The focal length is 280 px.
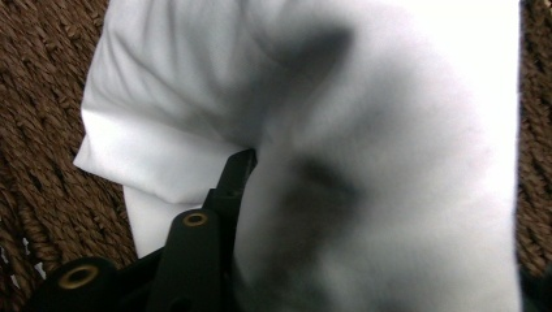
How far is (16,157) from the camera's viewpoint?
119 millimetres

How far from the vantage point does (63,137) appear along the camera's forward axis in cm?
12.0

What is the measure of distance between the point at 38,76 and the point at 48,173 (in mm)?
42

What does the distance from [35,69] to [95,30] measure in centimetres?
3.0

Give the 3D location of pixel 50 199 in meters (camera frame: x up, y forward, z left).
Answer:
(-0.019, 0.119, 0.096)

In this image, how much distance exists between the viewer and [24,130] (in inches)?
4.70

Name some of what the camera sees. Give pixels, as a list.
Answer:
- cloth [365,161]

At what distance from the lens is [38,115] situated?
120 mm

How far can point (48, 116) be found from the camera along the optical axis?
0.394 feet

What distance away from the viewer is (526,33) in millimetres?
134

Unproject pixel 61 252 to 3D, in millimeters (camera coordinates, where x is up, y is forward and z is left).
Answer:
(-41, 118, 90)

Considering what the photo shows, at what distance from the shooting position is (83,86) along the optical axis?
4.74 inches

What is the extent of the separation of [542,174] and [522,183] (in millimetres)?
11

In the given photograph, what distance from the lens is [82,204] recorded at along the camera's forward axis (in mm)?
120

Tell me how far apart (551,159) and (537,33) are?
6.1cm
